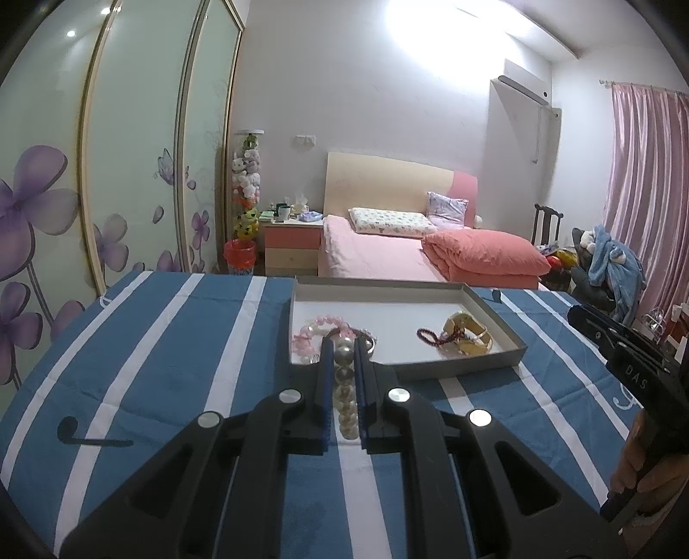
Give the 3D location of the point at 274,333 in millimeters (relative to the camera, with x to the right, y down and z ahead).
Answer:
(-95, 72, 349)

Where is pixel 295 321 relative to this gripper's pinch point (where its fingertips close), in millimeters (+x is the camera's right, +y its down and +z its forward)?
(-71, 24, 246)

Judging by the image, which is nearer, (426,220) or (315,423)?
(315,423)

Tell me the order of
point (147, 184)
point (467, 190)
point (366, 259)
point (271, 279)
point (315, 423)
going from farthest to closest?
point (467, 190) > point (366, 259) > point (147, 184) > point (271, 279) > point (315, 423)

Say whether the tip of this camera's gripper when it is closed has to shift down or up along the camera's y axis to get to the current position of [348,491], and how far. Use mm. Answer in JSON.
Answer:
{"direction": "down", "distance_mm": 137}

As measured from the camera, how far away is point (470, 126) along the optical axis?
2066 millimetres

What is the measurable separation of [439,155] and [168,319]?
8.202 feet

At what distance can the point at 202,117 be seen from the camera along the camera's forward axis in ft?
4.344

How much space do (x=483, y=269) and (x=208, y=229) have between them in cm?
186.1

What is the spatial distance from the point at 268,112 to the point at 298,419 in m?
2.380

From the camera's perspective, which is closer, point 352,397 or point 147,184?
point 352,397

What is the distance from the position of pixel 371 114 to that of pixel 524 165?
1842 mm

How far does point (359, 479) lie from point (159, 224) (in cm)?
141.5

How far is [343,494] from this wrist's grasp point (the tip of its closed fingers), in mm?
142

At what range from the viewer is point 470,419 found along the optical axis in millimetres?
61

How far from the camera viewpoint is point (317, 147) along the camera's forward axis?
6.678 feet

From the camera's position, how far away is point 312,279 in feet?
1.448

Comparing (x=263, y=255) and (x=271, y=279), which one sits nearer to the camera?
(x=271, y=279)

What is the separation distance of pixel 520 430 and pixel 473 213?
99.45 inches

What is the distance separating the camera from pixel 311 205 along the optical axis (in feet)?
7.363

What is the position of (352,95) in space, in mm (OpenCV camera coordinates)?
(70, -1589, 1865)

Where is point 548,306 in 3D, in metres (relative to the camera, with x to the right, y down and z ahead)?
(0.507, 0.064, 0.510)

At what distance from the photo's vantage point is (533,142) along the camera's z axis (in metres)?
2.167

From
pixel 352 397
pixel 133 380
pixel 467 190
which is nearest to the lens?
pixel 352 397

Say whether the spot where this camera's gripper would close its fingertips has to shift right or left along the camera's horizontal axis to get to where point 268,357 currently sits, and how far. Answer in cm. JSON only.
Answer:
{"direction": "left", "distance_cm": 9.1}

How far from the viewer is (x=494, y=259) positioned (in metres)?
1.234

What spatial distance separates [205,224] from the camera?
1.715 metres
